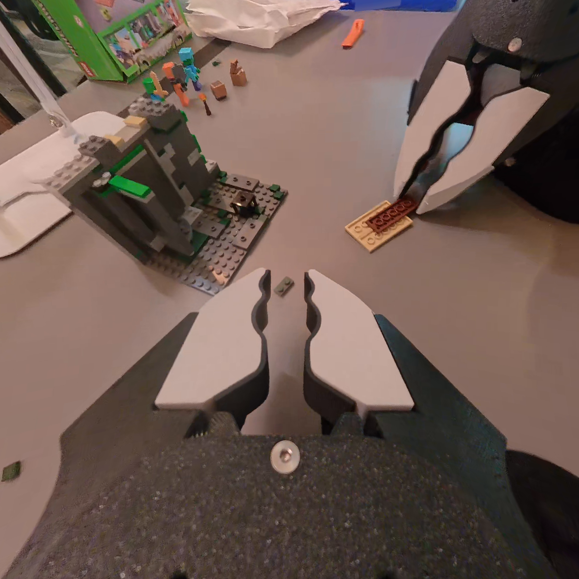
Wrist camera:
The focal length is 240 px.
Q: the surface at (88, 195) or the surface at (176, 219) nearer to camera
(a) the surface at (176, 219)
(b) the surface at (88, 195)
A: (b)
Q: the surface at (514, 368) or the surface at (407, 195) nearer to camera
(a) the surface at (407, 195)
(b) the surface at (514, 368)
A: (b)
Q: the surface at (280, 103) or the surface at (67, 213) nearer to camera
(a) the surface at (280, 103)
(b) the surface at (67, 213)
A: (b)
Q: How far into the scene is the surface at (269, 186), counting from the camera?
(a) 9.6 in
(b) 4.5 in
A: (a)
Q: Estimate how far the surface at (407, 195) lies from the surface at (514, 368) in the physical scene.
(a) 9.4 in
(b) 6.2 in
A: (b)
